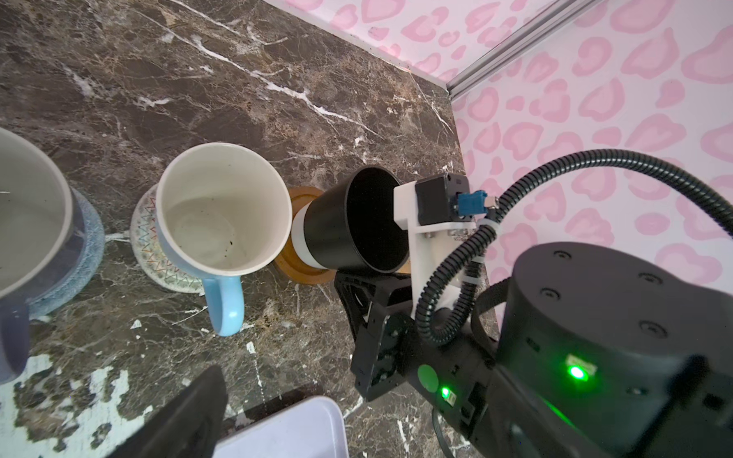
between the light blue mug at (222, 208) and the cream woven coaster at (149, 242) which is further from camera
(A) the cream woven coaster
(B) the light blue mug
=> B
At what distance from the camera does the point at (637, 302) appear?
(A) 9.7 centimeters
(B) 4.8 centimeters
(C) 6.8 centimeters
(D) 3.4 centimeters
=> A
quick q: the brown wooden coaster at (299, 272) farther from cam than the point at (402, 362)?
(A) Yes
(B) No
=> A
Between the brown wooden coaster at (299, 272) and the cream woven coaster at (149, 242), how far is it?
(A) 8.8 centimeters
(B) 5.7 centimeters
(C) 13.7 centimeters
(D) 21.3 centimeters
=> C
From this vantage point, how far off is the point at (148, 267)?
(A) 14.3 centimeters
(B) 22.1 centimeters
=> B
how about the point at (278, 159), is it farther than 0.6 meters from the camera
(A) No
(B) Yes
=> A
